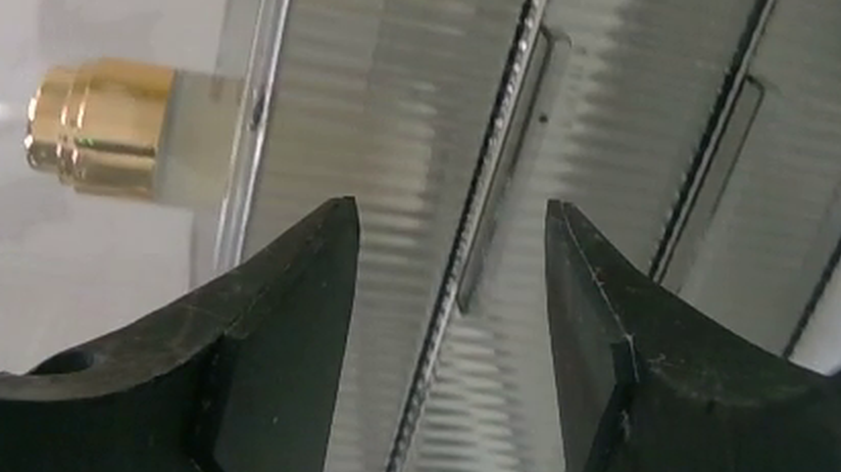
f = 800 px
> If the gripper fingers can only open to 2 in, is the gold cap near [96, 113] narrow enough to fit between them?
Yes
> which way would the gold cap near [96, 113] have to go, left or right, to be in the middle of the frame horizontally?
Right
